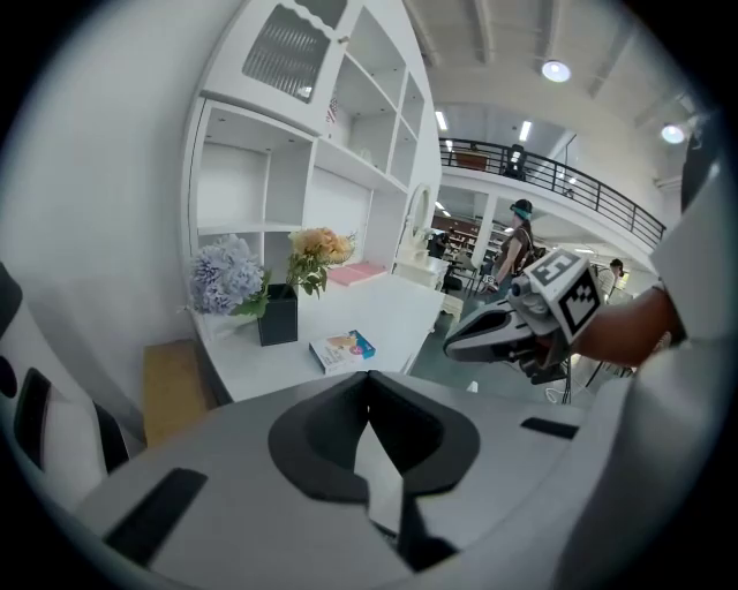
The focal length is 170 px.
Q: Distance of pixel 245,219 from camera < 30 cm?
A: no
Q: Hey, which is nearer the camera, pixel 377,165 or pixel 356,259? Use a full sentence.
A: Between pixel 377,165 and pixel 356,259, the lens is nearest to pixel 377,165.
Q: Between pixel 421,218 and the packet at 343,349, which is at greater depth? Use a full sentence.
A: Of the two, pixel 421,218 and the packet at 343,349, the farther is pixel 421,218.
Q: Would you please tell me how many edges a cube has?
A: Twelve edges
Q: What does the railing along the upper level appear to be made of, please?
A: Dark painted metal
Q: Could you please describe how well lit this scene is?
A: The scene is brightly lit, with ceiling lights on in the background.
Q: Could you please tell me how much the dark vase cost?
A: I can't tell its price from the photo.
